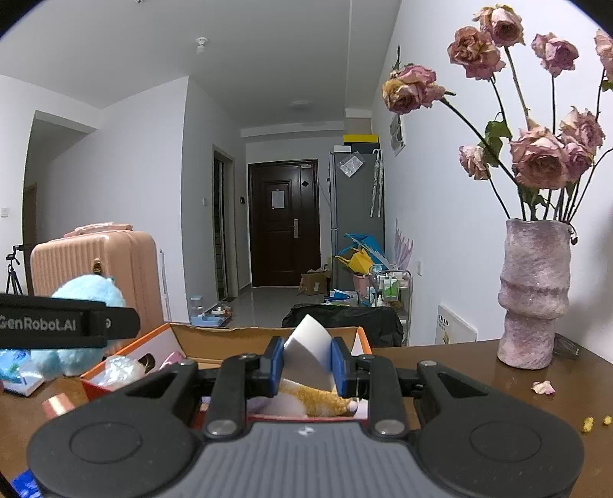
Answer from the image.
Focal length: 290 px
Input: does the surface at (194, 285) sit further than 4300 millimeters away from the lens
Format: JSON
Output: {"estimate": false}
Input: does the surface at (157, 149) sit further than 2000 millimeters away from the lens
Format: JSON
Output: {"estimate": true}
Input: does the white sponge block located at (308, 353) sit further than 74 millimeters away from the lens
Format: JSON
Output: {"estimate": true}
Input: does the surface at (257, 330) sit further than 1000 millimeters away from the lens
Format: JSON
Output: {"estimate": false}
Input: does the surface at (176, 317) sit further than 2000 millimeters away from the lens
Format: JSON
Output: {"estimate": true}
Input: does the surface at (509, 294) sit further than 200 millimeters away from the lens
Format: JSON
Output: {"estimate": true}
